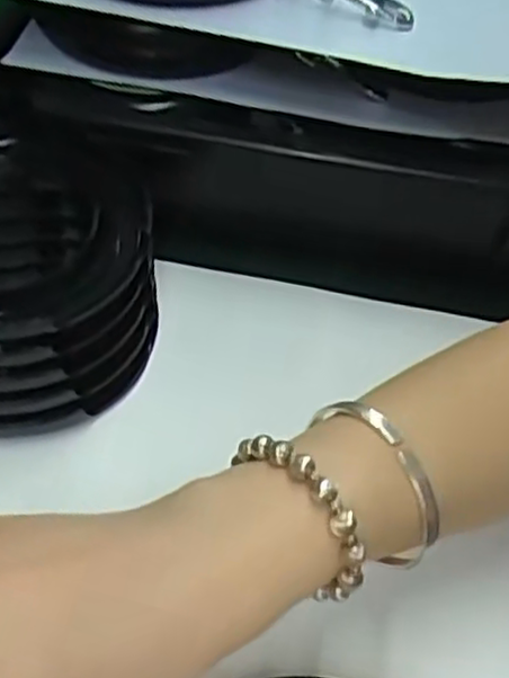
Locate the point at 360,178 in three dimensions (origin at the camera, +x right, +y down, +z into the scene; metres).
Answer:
(0.052, -0.077, 0.390)

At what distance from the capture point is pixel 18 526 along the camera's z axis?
0.732 ft

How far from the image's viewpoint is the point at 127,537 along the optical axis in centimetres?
21.7

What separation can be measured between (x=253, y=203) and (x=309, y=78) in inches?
2.67

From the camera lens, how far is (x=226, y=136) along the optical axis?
0.382 meters

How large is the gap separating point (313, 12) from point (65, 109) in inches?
5.23

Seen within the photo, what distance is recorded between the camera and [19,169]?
0.361m

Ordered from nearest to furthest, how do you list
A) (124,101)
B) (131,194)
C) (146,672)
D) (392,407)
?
(146,672)
(392,407)
(131,194)
(124,101)

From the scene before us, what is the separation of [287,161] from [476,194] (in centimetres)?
9.2

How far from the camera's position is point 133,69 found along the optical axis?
40.7 cm

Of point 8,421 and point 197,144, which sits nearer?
point 8,421

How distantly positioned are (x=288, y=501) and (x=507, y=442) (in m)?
0.079

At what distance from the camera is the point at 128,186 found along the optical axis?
36.6 cm

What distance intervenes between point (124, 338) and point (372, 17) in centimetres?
20.0

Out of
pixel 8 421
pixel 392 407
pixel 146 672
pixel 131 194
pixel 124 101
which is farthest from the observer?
pixel 124 101

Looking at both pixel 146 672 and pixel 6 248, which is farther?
pixel 6 248

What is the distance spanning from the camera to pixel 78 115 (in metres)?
0.392

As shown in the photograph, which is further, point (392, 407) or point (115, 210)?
point (115, 210)

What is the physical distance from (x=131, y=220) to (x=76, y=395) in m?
0.080

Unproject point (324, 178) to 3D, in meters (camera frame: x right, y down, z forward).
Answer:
(0.034, -0.078, 0.394)

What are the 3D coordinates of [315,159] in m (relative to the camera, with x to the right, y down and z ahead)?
(0.029, -0.085, 0.381)

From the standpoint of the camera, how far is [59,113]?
39.2 cm

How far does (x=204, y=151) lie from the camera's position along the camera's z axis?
386mm
